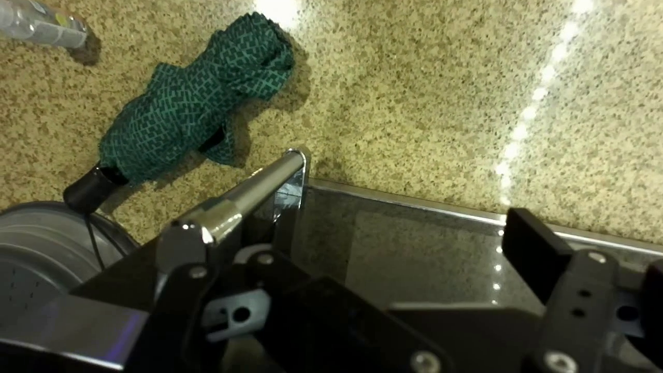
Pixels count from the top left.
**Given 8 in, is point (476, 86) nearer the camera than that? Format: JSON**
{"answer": false}

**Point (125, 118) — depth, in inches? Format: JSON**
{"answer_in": 13.5}

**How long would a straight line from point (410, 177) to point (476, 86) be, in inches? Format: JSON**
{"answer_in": 4.1}

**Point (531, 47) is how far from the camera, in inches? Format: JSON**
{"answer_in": 13.4}

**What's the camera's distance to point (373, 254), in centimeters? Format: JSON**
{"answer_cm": 39.1}

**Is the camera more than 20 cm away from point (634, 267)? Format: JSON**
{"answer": true}

